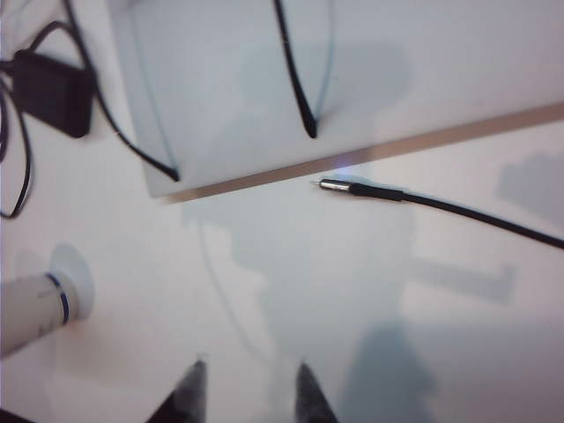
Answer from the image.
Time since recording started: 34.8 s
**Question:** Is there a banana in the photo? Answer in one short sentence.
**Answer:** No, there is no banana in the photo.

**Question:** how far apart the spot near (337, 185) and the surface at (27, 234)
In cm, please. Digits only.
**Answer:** 38.3

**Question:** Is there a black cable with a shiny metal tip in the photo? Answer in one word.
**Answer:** Yes

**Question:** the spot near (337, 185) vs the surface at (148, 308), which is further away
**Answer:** surface at (148, 308)

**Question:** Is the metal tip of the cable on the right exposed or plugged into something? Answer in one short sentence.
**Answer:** The metal tip is exposed.

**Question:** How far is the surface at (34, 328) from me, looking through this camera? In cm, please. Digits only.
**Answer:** 36.8

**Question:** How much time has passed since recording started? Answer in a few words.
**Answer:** 34.8 seconds

